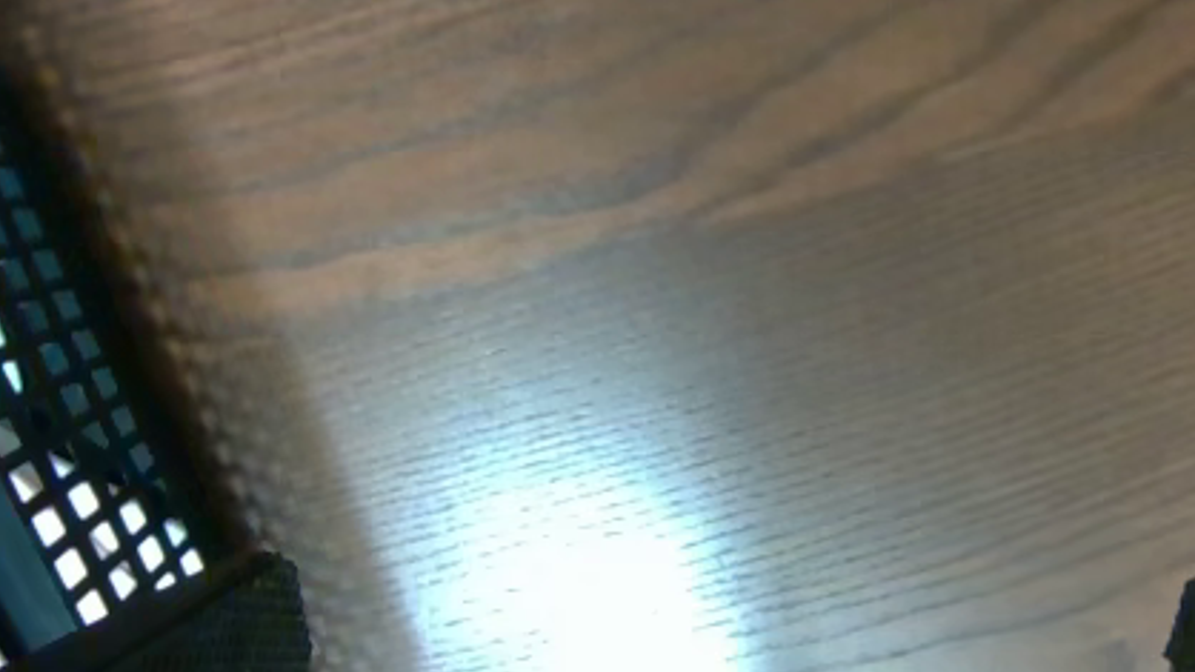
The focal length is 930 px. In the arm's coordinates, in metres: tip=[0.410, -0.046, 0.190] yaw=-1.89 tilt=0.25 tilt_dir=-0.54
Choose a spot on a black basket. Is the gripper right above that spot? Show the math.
Black basket: pixel (81, 527)
Spot straight below the gripper: (696, 292)
Offset right in the picture ≈ -0.165 m
Offset up in the picture ≈ -0.053 m
Picture right, in the arm's axes = (cos(yaw), sin(yaw)) = (cos(-1.89), sin(-1.89)) = (-0.314, -0.949)
Picture up, in the arm's axes = (-sin(yaw), cos(yaw)) = (0.949, -0.314)
Move = offset right · picture right + offset up · picture up = -0.165 · (-0.314, -0.949) + (-0.053) · (0.949, -0.314) = (0.002, 0.173) m
Target = tip + move = (0.410, -0.046) + (0.002, 0.173) = (0.412, 0.127) m
Length of the move = √(0.002² + 0.173²) = 0.173 m
Lined up (within 0.02 m)? 0.173 ≥ 0.02, so no
